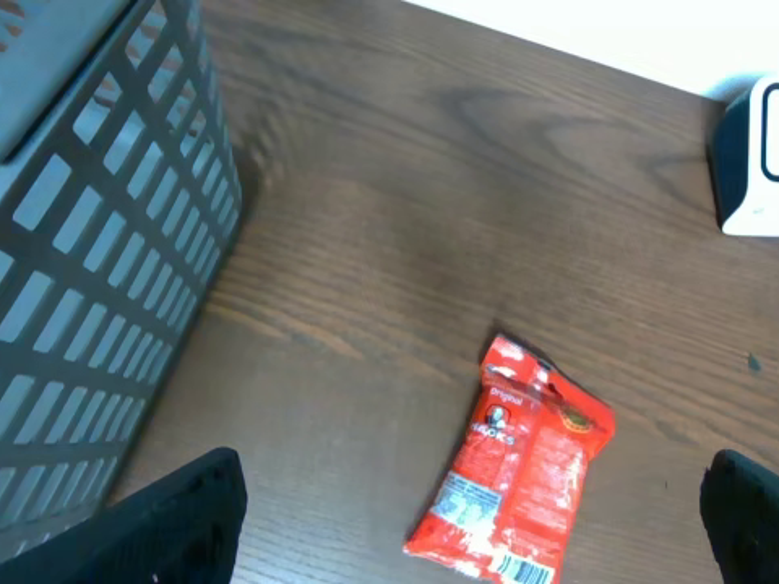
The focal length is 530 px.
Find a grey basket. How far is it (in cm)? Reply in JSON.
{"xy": [96, 195], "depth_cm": 20.8}
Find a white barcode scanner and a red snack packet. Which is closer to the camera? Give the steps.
White barcode scanner: at (774, 143), depth ≈ 44.6 cm
Red snack packet: at (492, 532), depth ≈ 35.9 cm
Comparison: 35.9 < 44.6
Answer: red snack packet
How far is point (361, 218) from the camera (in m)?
0.447
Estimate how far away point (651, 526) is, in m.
0.409
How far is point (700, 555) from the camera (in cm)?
40.7
